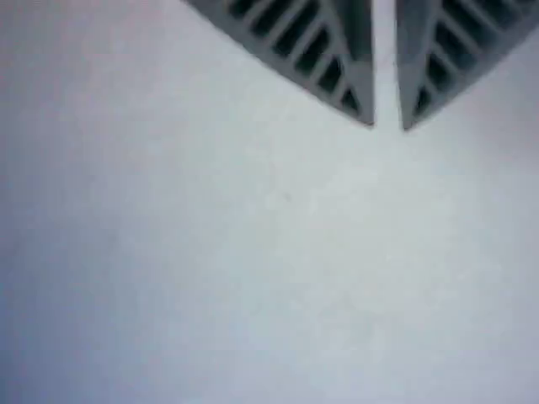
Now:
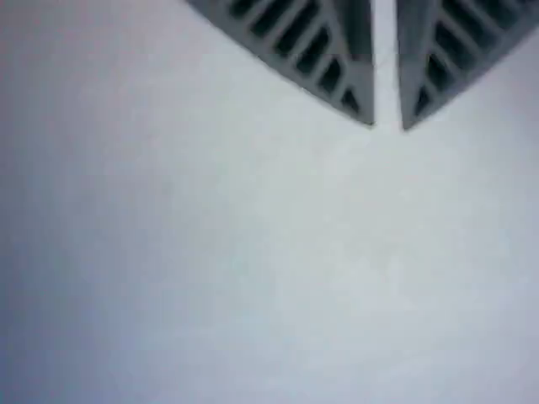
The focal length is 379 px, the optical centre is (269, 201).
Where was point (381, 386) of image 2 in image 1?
[396, 381]
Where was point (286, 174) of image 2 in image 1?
[286, 138]
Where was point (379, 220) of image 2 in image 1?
[394, 190]
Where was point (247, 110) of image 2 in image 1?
[239, 64]
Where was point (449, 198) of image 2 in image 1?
[475, 163]
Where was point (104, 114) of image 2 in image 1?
[73, 72]
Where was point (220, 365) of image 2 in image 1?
[211, 358]
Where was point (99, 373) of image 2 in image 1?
[74, 368]
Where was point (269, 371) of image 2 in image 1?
[267, 365]
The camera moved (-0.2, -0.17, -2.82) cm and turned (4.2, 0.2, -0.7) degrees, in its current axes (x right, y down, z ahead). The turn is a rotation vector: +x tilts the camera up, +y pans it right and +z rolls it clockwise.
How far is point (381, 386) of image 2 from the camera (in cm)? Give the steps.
In image 1: (396, 381)
Lens distortion: small
Corrected for the turn = (396, 381) rotated by (-4.2, -0.2, 0.7) degrees = (397, 418)
Disparity in y = 418 - 386 = 32 px
Pixels from centre = 418 - 201 = 217 px
Depth = (focal length × move down - pixels from centre × move ahead) / disparity = (379 × (-0.17) - 217 × (-2.82)) / 32 = (-64.43 - (-611.94)) / 32 = 547.51 / 32 = 17.1 cm
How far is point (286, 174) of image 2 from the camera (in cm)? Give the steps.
In image 1: (286, 138)
Lens distortion: small
Corrected for the turn = (286, 138) rotated by (-4.2, -0.2, 0.7) degrees = (285, 166)
Disparity in y = 166 - 174 = -8 px, too small to triangulate
Depth by eye ≈ 22.1 cm
